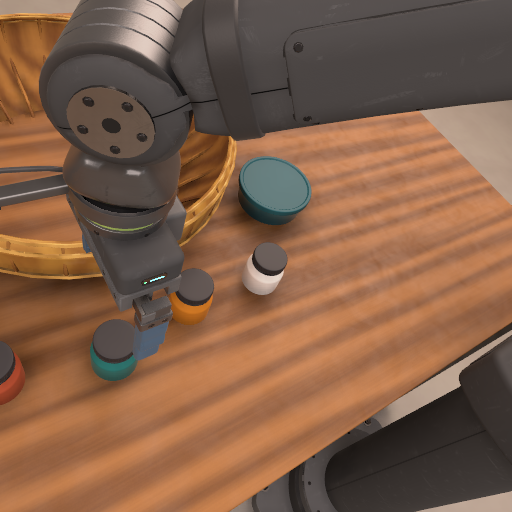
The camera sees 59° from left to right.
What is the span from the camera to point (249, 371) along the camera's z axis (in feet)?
1.96

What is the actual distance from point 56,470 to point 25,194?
339mm

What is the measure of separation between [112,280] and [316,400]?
38.4cm

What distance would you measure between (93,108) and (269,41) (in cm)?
8.5

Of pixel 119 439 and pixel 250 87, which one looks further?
pixel 119 439

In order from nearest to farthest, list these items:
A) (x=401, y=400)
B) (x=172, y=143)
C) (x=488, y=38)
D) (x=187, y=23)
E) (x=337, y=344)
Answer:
(x=488, y=38) < (x=187, y=23) < (x=172, y=143) < (x=337, y=344) < (x=401, y=400)

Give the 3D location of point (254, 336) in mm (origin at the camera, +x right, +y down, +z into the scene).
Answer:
(-2, 111, 629)

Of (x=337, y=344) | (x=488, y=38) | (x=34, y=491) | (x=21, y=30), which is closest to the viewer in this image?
(x=488, y=38)

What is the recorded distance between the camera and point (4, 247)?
1.557 ft

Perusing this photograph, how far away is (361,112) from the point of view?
0.22 meters

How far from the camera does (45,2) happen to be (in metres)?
2.18

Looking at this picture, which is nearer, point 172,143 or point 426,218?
point 172,143

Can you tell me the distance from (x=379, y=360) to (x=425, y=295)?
164mm

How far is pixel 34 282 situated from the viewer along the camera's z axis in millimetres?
589

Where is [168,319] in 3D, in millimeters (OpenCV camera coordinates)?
(-65, 47, 339)

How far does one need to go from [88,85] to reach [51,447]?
0.43m

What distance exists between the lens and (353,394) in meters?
0.62

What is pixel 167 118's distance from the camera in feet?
0.71

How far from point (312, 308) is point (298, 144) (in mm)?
363

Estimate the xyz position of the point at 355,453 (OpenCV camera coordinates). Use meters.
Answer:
(0.224, 0.445, 1.024)

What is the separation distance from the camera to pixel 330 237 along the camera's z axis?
0.77 meters

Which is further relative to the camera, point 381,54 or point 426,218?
point 426,218

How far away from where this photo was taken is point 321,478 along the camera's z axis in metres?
1.14
